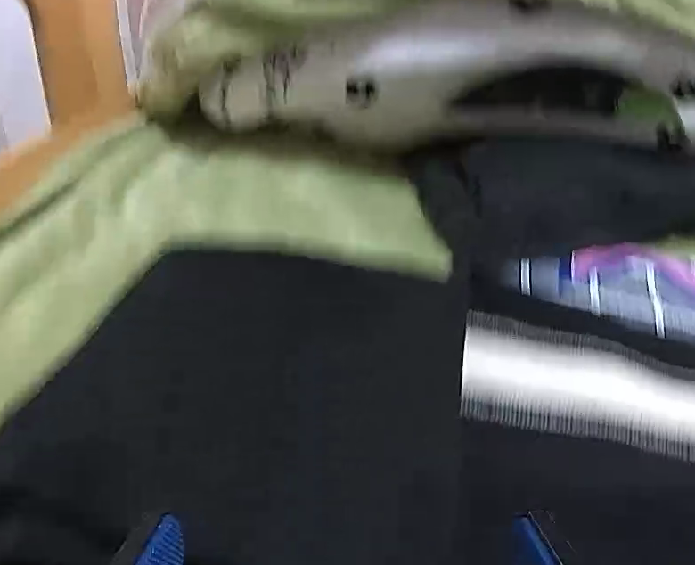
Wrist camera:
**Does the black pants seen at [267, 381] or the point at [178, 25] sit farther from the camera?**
point at [178, 25]

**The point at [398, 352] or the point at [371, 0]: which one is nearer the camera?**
point at [398, 352]

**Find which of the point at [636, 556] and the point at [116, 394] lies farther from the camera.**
point at [116, 394]

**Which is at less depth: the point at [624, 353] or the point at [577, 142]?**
point at [624, 353]

